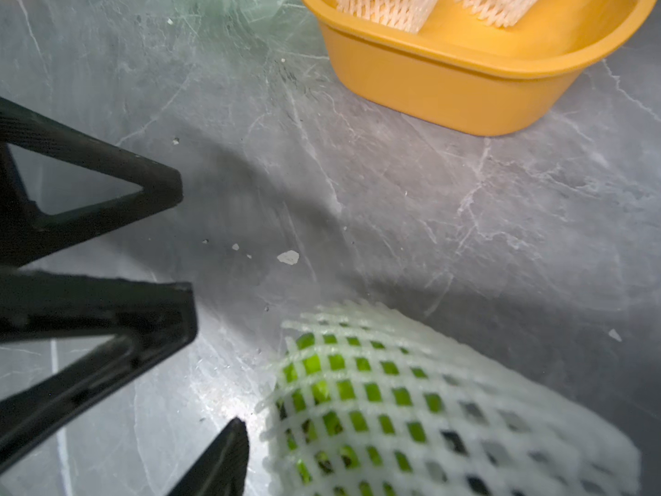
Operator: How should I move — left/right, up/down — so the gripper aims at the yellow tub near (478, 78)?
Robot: right by 63 mm and up by 94 mm
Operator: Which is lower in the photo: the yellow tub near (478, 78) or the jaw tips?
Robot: the jaw tips
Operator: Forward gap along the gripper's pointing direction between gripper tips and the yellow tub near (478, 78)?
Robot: 95 mm
